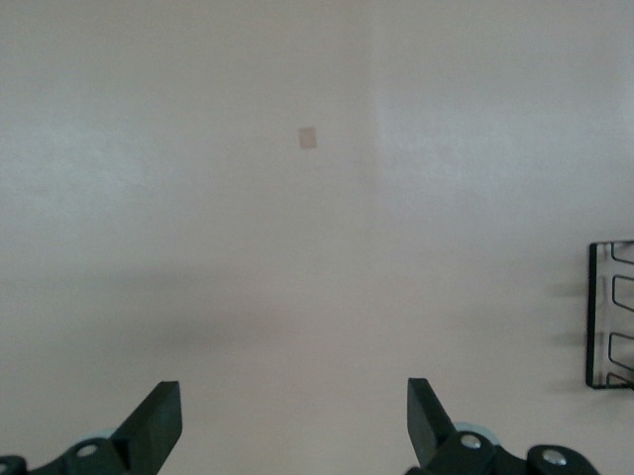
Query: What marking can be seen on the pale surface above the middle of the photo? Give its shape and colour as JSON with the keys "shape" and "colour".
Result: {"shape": "square", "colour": "beige"}
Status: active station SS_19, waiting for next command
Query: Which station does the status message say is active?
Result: Station SS_19
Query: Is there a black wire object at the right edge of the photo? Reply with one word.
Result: Yes
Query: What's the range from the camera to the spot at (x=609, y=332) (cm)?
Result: About 57.4 cm.
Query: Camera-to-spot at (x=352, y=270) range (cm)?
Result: Roughly 55.6 cm.
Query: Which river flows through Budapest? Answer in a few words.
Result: The Danube
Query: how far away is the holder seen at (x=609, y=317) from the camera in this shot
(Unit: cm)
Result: The holder seen at (x=609, y=317) sits about 57.1 cm away.
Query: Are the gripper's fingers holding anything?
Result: No, there is nothing between the gripper's fingers.
